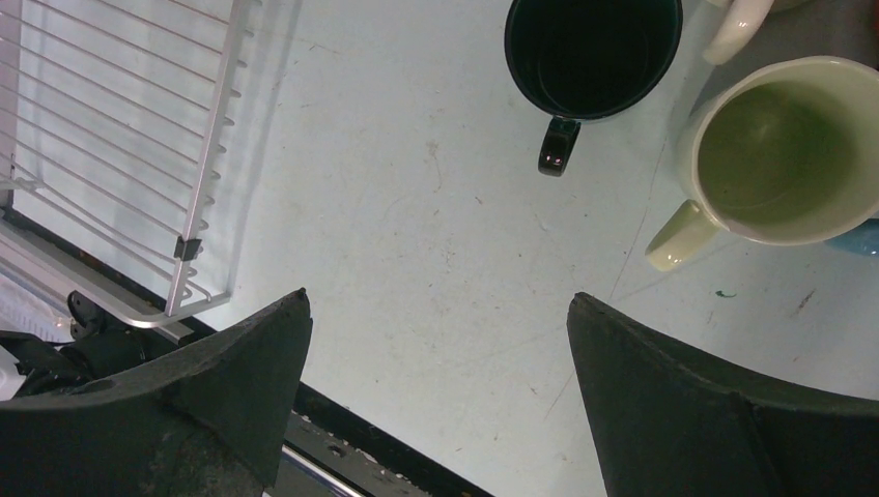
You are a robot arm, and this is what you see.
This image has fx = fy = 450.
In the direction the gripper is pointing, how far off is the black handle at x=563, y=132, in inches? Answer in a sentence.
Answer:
Only counting the approach direction, the black handle at x=563, y=132 is forward of the fingertip plane by 5.2 inches.
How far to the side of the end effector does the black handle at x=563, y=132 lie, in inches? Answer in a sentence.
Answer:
The lateral shift required before the jaws line up with the black handle at x=563, y=132 is 2.8 inches right.
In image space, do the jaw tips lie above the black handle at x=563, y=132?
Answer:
No.
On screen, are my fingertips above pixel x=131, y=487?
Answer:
Yes.
